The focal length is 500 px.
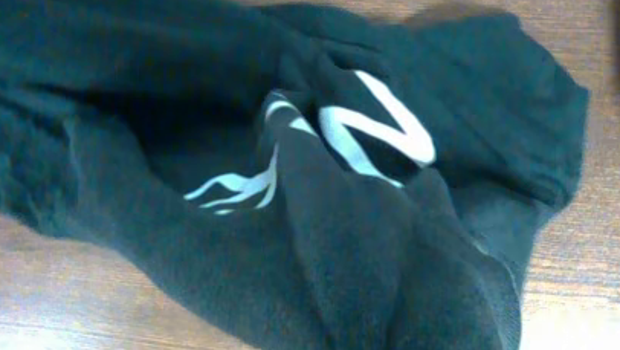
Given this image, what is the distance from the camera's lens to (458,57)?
0.36 meters

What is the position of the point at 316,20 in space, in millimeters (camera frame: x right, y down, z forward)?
(6, -119, 389)

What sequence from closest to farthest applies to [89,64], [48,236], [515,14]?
[515,14]
[89,64]
[48,236]

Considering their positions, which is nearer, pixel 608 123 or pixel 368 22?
pixel 608 123

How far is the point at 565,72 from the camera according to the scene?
35.6cm

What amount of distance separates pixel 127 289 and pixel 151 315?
3.0 cm

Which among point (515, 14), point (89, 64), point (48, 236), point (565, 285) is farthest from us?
point (48, 236)

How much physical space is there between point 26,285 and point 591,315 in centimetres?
44.9

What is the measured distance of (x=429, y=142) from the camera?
1.164 ft

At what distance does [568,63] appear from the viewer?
14.31 inches

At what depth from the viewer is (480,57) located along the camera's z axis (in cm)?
36.1

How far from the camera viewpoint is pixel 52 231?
430 mm

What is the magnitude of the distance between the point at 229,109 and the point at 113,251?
0.501ft

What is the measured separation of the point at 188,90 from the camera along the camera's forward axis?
393 mm

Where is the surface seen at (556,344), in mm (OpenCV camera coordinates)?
(178, 122, 338)

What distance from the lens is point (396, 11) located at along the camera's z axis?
15.65 inches

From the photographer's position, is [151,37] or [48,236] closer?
[151,37]

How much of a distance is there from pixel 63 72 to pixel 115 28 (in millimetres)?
53

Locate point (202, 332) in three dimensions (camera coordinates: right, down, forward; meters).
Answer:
(-0.084, 0.124, 0.394)

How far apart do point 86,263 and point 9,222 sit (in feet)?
0.26

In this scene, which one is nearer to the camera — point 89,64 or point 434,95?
point 434,95

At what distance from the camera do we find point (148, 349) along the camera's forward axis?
0.40m

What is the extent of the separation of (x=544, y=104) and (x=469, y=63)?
0.204 feet
